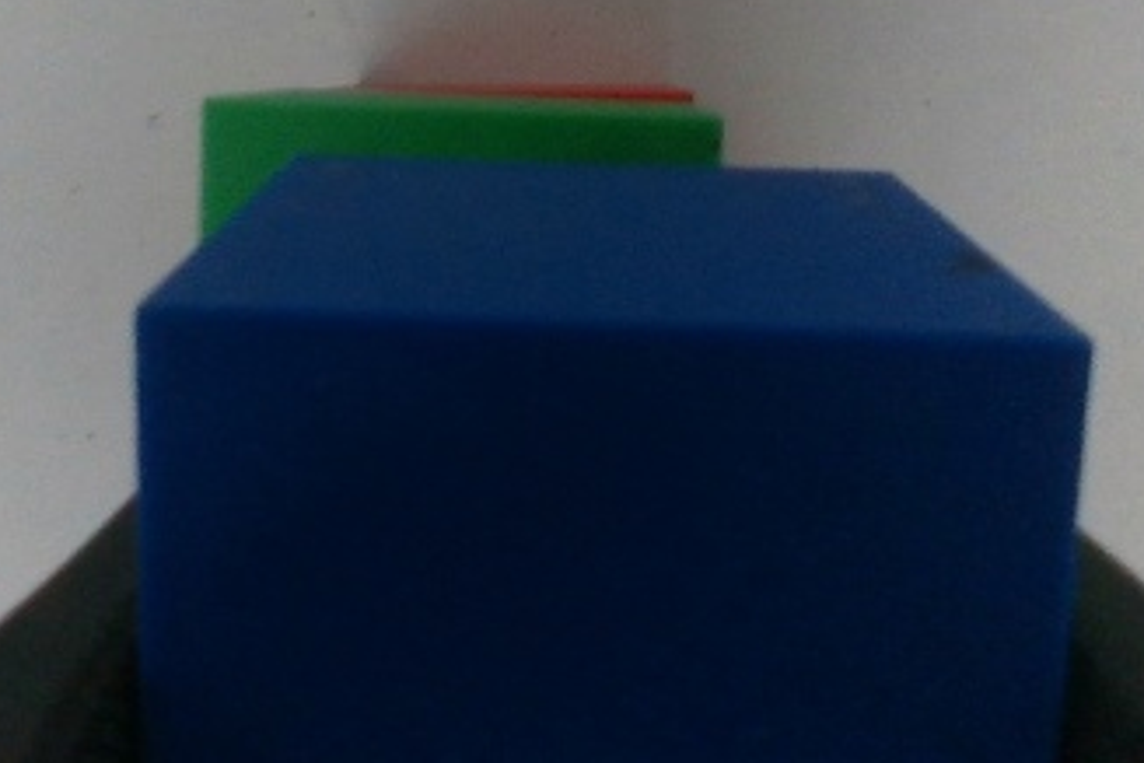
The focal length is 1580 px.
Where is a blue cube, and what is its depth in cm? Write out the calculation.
Position in the image: (610, 432)
Edges: (141, 490), (1075, 490)
Apparent span = 1075 - 141 = 934 px
True span ~ 5.5 cm
Distance = focal length * true span / apparent span = 1580 * 5.5 / 934 = 9.3 cm
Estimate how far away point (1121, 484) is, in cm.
24.7
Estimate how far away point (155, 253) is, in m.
0.247
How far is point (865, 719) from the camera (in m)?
0.096
